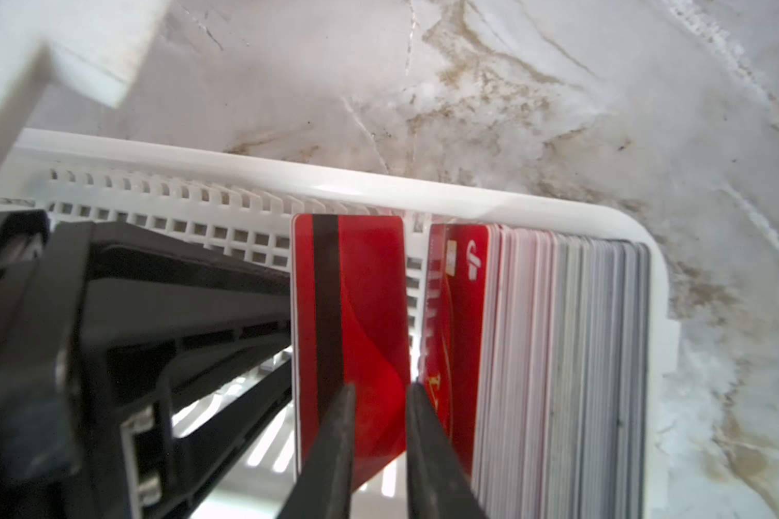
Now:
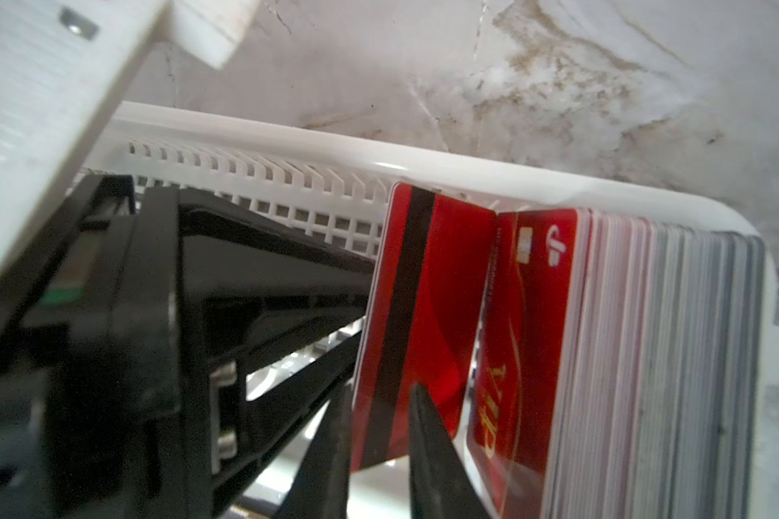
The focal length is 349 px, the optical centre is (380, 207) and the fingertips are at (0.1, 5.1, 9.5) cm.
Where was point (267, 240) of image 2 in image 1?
[191, 273]
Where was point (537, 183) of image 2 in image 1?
[455, 199]
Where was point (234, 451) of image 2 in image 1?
[159, 496]
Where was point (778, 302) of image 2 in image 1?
[676, 296]
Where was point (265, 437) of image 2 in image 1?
[195, 475]
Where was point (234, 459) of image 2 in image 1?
[159, 504]
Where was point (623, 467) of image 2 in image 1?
[538, 465]
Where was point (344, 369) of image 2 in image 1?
[282, 394]
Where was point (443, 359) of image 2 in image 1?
[382, 374]
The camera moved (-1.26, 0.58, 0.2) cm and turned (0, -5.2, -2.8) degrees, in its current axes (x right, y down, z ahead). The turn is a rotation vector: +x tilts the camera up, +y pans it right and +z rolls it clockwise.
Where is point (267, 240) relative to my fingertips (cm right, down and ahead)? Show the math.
In image 1: (191, 273)
Lens distortion: small
Corrected for the turn = (191, 273) rotated by (0, 5.2, 2.8) degrees = (227, 262)
Disparity in x = 227 - 267 = -40 px
Pixels from centre = 227 - 380 = -153 px
Depth = (focal length * move right - pixels from centre * move ahead) / disparity = (349 * (-1.26) - (-153) * 0.2) / (-40) = (-439.74 - (-30.6)) / (-40) = -409.14 / (-40) = 10.2 cm
Right of the camera = (x - centre x) * depth / focal length = (267 - 380) * 10.2 / 349 = -3.3 cm
Down from the camera = (y - centre y) * depth / focal length = (240 - 207) * 10.2 / 349 = 1.0 cm
Offset = (right, down, depth) - fingertips = (-3.3, 1.0, 10.2) - (0.1, 5.1, 9.5) = (-3.4, -4.1, 0.7) cm
Between the fingers? no
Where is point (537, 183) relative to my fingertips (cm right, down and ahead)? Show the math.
In image 1: (455, 199)
Lens distortion: small
Corrected for the turn = (455, 199) rotated by (0, 5.2, 2.8) degrees = (489, 203)
Disparity in x = 489 - 537 = -48 px
Pixels from centre = 489 - 380 = 109 px
Depth = (focal length * move right - pixels from centre * move ahead) / disparity = (349 * (-1.26) - 109 * 0.2) / (-48) = (-439.74 - 21.8) / (-48) = -461.54 / (-48) = 9.6 cm
Right of the camera = (x - centre x) * depth / focal length = (537 - 380) * 9.6 / 349 = 4.3 cm
Down from the camera = (y - centre y) * depth / focal length = (183 - 207) * 9.6 / 349 = -0.7 cm
Offset = (right, down, depth) - fingertips = (4.3, -0.7, 9.6) - (0.1, 5.1, 9.5) = (4.2, -5.8, 0.1) cm
Between the fingers? no
